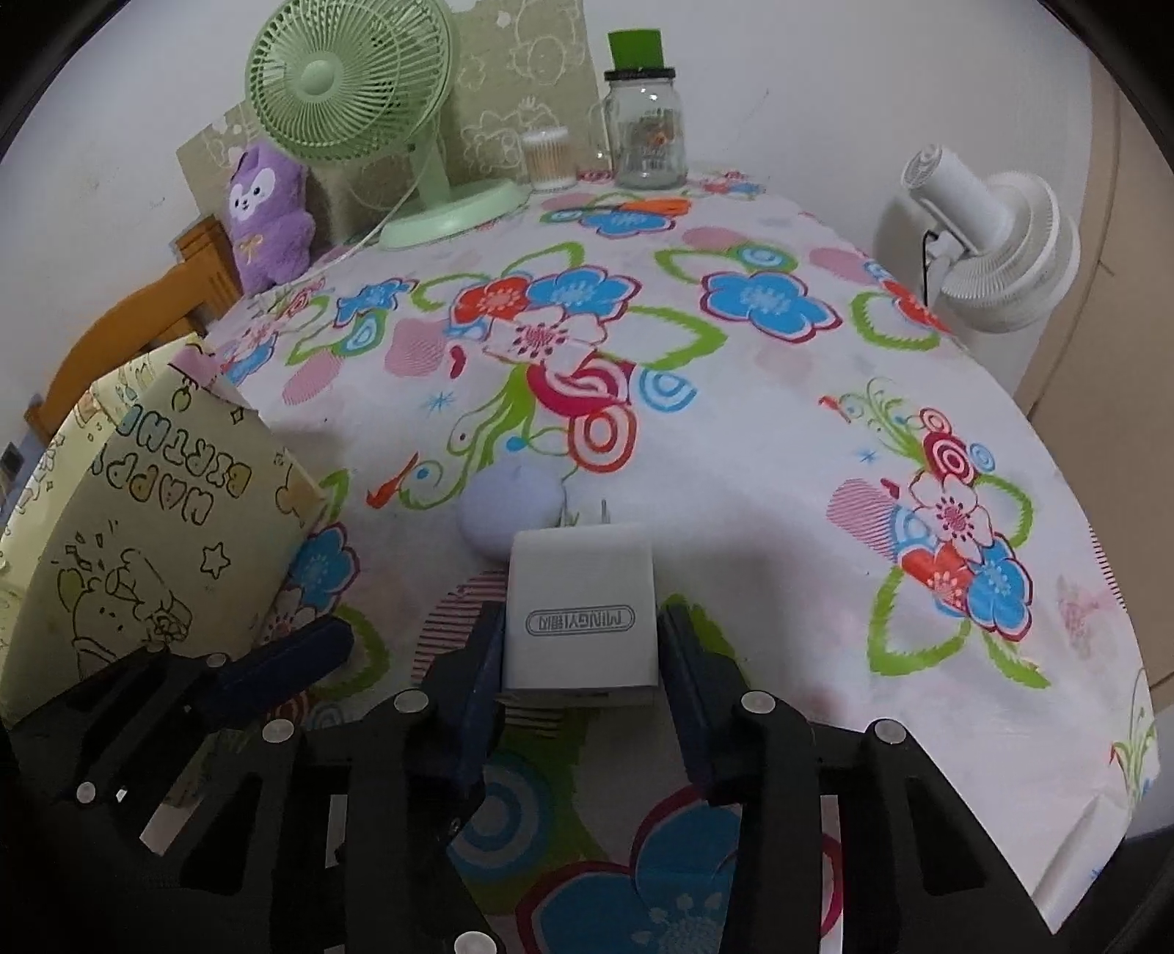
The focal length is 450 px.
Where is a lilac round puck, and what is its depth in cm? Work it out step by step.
Location: (507, 507)
Edges: (465, 538), (553, 471)
Size in the image = sqrt((553 - 465)^2 + (538 - 471)^2) = 111 px
Real size: about 4.0 cm
Distance from the camera = focal length * real size / size in the image = 450 * 4.0 / 111 = 16.2 cm
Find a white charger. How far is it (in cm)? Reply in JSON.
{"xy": [580, 617], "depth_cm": 11.0}
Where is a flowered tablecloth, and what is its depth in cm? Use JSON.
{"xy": [734, 441], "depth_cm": 16.4}
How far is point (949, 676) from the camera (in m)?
0.097
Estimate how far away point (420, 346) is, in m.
0.242
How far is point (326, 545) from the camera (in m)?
0.165
